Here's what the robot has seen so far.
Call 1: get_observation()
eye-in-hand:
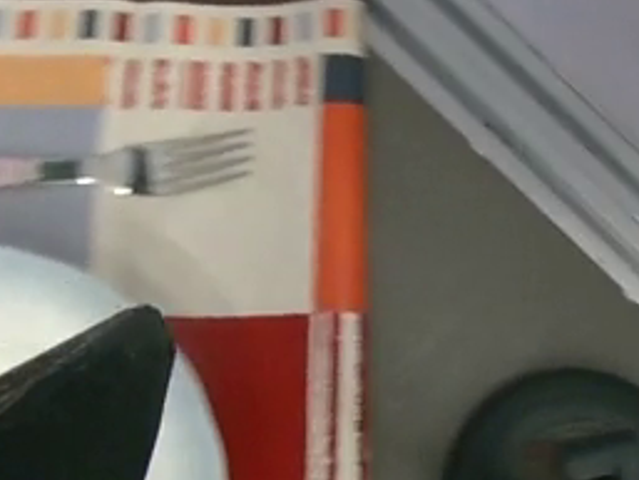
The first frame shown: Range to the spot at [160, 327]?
Approximately 6 inches
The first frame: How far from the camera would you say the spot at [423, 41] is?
Approximately 18 inches
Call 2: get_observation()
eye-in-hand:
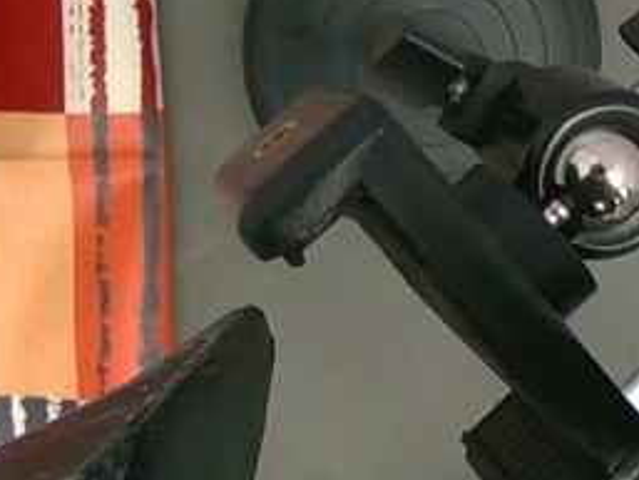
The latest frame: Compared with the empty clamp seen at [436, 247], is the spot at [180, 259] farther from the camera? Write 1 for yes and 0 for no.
1
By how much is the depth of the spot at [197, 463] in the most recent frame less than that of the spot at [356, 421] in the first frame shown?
12 inches
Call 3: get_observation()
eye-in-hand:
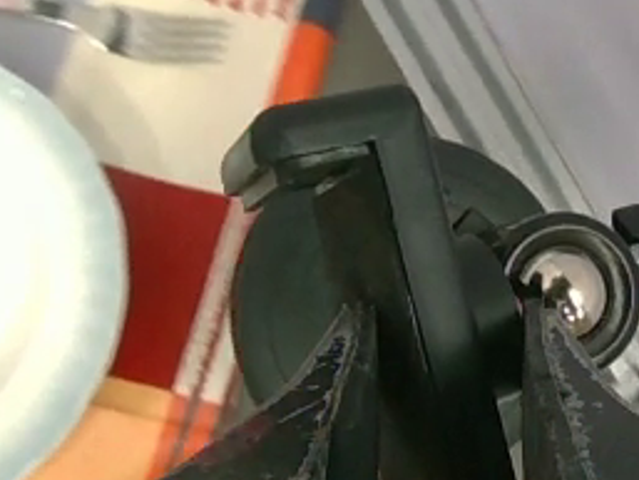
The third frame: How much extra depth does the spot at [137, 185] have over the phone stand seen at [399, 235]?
Approximately 13 inches
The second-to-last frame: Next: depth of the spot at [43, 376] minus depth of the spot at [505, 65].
Approximately 6 inches
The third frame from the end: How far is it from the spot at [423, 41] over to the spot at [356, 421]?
Approximately 7 inches
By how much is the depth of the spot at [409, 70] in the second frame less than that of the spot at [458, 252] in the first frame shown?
11 inches
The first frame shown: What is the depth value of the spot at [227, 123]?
Approximately 17 inches
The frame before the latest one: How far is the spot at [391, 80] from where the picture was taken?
Approximately 6 inches
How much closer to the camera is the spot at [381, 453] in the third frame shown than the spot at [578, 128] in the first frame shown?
12 inches
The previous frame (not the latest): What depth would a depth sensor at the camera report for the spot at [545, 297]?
Approximately 5 inches
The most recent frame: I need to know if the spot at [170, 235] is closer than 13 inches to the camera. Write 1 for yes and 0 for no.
0
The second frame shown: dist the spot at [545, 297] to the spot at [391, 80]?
Approximately 2 inches
